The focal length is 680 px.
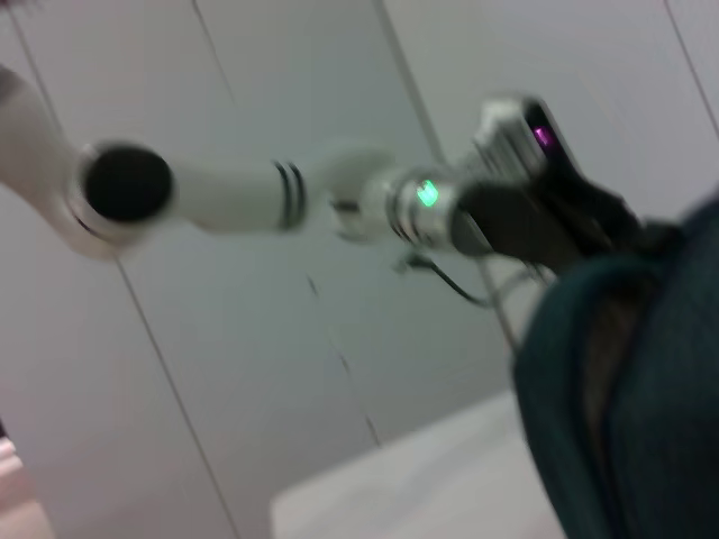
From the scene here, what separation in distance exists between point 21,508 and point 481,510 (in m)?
1.732

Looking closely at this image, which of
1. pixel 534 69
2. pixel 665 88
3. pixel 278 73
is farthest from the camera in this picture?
pixel 278 73

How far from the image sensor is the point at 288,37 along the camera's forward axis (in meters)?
1.251

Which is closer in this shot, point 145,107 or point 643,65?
point 643,65

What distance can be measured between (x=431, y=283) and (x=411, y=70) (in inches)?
15.55

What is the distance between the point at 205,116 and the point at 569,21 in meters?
0.721

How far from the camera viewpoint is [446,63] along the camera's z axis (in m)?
1.110

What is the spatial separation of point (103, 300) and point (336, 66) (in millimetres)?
633

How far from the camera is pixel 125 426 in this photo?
1365 mm

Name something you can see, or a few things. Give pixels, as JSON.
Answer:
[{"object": "bag", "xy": [630, 394]}]

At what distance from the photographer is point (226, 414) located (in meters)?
1.337

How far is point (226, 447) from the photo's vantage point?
1346mm

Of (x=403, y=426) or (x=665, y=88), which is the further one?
(x=403, y=426)

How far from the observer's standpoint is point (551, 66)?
84.5 centimetres

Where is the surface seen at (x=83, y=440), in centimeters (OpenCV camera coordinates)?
(-56.8, 34.0, 137.7)

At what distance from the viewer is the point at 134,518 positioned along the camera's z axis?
1388 millimetres

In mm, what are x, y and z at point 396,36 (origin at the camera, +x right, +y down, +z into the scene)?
(52, -427, 1241)

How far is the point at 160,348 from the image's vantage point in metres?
1.325
